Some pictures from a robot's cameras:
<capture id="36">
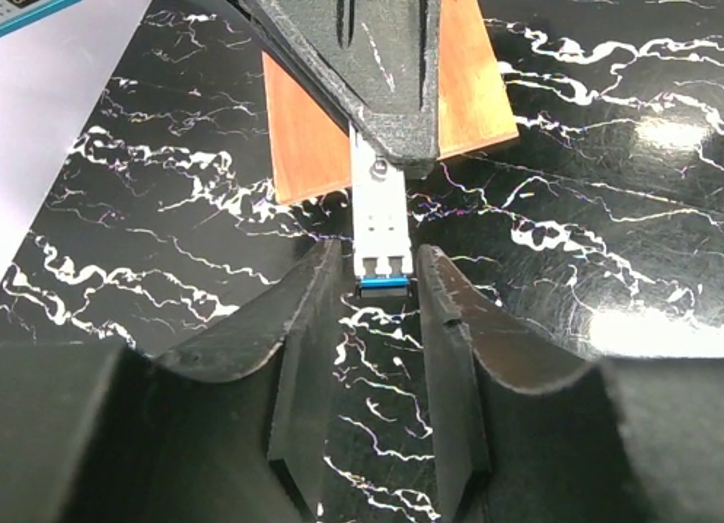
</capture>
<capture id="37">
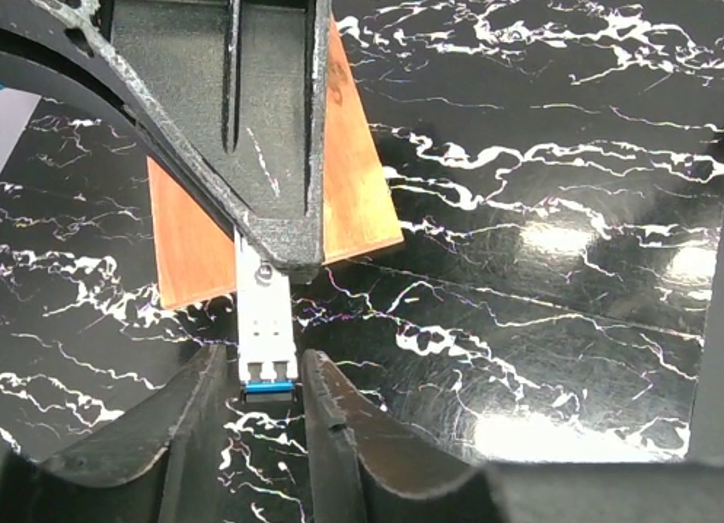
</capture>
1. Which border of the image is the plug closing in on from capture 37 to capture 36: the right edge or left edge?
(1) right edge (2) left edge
(1) right edge
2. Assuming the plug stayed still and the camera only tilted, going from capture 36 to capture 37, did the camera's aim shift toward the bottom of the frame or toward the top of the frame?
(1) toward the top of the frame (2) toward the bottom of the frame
(1) toward the top of the frame
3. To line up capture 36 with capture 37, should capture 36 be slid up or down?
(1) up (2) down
(2) down
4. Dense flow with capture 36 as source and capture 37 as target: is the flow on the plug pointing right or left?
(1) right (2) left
(2) left
